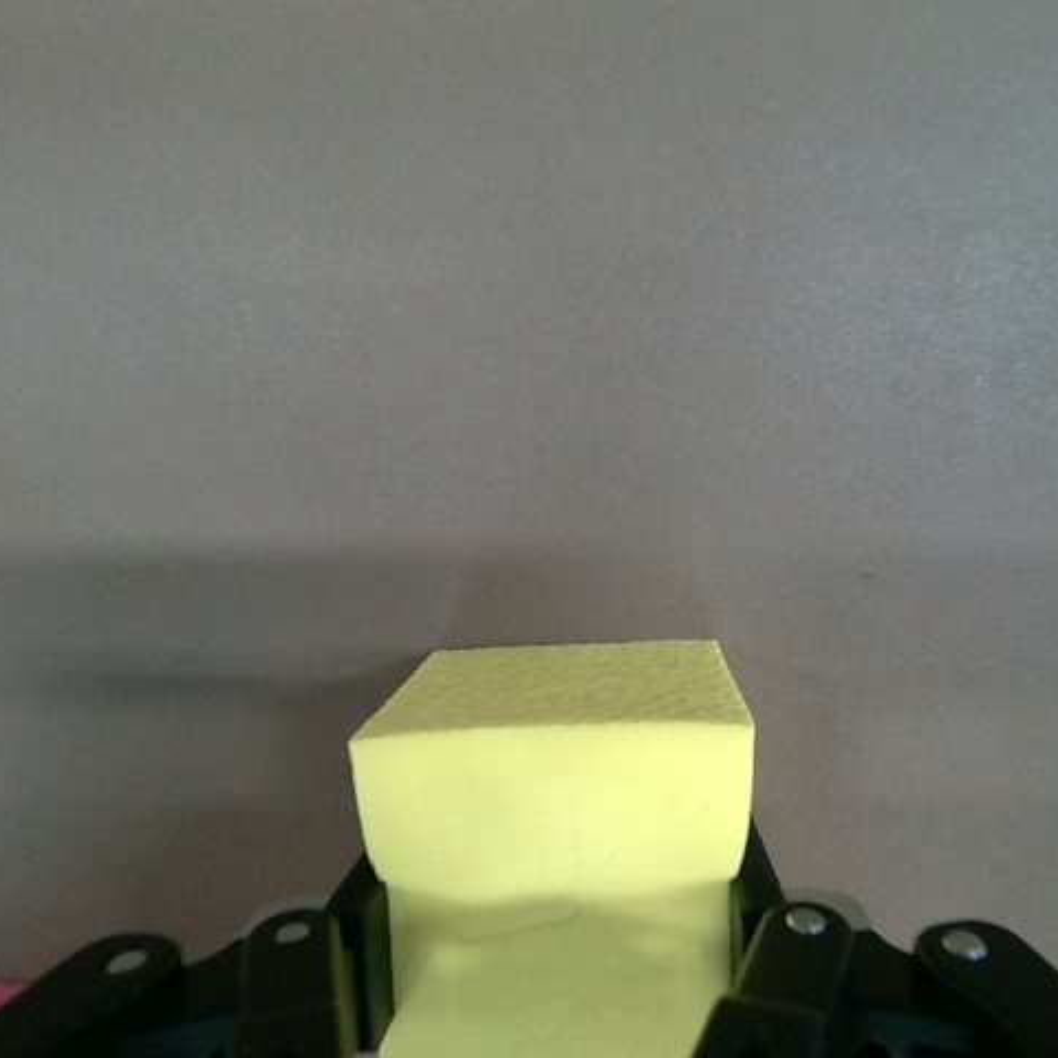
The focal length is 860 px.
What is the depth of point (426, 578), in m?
0.179
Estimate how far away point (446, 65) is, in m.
0.170
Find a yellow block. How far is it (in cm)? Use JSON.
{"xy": [556, 792], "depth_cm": 12.1}
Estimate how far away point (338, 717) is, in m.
0.183
